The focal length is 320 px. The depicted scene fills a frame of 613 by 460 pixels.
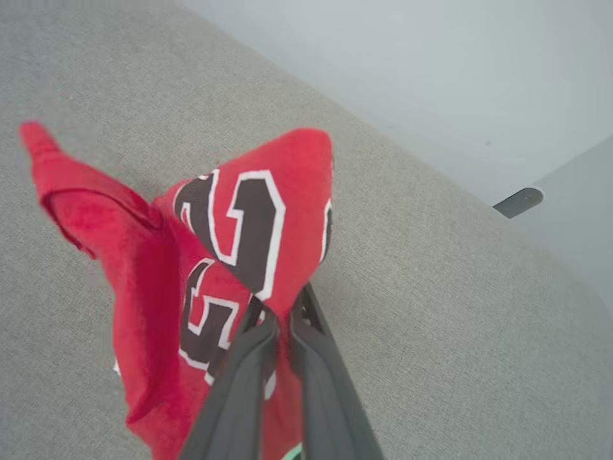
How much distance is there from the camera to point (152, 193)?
0.884 ft

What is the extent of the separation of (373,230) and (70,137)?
11.83 inches

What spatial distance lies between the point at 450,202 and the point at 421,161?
0.204 feet

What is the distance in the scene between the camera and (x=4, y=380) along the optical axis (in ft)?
0.677

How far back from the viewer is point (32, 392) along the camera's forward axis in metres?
0.208

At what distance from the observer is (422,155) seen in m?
0.598

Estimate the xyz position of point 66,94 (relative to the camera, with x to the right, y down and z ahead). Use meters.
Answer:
(-0.231, -0.130, 0.280)

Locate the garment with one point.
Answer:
(126, 255)

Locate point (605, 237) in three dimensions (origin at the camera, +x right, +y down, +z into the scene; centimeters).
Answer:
(57.4, 1.4, 63.7)

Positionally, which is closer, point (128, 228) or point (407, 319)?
point (128, 228)

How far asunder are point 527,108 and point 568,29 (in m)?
0.109

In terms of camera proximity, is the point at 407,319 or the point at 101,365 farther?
the point at 407,319

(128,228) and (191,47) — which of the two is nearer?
(128,228)

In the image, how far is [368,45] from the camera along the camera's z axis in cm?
48.0

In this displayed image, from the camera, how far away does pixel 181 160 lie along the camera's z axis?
0.949 feet

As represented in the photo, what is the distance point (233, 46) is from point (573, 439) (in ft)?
1.860

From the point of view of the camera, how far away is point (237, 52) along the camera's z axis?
1.242ft

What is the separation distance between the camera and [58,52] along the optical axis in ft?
0.970
